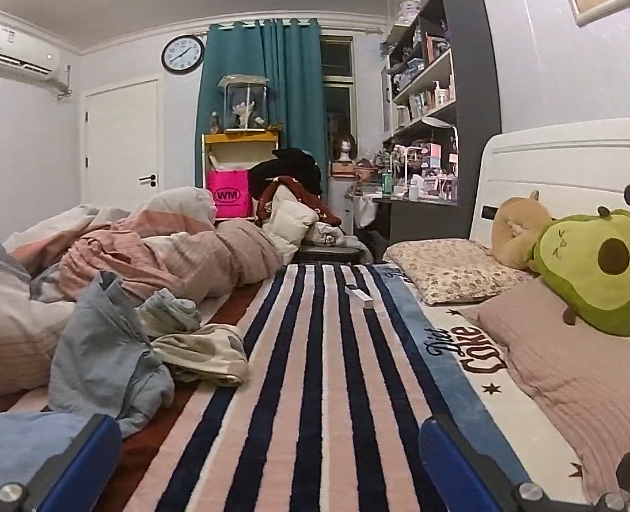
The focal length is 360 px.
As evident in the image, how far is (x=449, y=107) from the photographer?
1618 mm

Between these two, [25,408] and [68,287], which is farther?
[68,287]

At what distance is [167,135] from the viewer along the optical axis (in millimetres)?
2977

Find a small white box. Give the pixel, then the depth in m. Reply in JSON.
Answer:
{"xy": [360, 296], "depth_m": 1.006}

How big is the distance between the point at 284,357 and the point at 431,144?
1.920 meters

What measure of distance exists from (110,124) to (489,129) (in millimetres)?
3229

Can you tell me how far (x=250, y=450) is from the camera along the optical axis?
0.384m

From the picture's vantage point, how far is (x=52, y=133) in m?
2.479

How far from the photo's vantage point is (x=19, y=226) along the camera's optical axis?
2.104 m

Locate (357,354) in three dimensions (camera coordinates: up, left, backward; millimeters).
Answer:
(-193, -88, -679)

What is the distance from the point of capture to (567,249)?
2.242 feet

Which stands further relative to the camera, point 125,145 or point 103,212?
point 125,145

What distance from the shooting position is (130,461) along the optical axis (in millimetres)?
327

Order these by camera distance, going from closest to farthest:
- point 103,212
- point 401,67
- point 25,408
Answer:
point 25,408
point 103,212
point 401,67

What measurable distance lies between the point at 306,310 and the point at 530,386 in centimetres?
59.6

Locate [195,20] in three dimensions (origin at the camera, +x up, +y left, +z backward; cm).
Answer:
(232.3, 102.6, -270.1)

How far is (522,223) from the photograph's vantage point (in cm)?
105.5

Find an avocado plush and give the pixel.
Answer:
[602, 272]

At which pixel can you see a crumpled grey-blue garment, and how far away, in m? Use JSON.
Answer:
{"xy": [107, 358], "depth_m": 0.434}

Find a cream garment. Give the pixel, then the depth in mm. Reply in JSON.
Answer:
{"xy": [205, 355], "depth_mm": 531}

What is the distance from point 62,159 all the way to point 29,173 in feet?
1.722
